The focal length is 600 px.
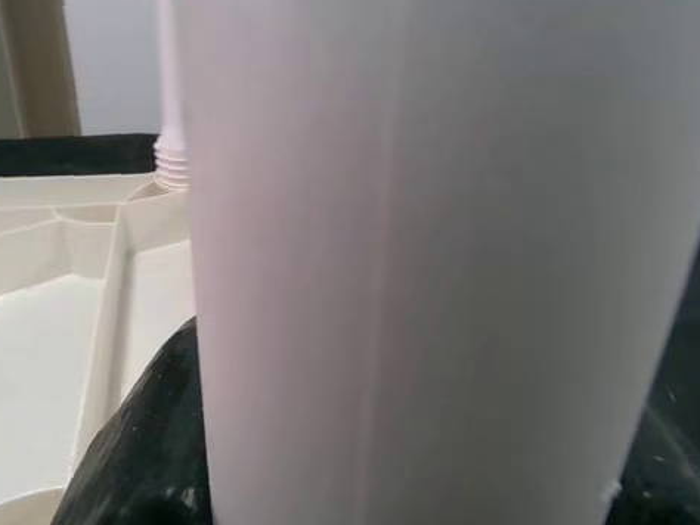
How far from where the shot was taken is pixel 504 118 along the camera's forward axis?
49mm

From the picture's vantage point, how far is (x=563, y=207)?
2.07 inches

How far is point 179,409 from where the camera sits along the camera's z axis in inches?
2.52

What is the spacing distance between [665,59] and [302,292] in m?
0.04

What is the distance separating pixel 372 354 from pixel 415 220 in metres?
0.01

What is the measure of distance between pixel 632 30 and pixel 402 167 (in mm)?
21

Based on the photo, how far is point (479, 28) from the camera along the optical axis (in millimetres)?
47

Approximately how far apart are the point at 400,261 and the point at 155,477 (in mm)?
32

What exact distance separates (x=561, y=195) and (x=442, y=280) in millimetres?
13

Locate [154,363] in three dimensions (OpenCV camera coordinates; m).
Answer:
(-0.023, 0.012, 0.070)

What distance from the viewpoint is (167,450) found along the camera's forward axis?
6.0 centimetres

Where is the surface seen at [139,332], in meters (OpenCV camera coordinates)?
(-0.086, 0.029, 0.238)

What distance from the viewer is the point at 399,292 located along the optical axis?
0.06m

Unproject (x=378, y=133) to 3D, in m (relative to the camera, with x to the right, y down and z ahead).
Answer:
(0.002, -0.011, 0.050)

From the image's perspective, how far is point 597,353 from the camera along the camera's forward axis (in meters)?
0.06

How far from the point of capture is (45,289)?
0.916 ft

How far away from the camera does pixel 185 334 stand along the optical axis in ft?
0.23
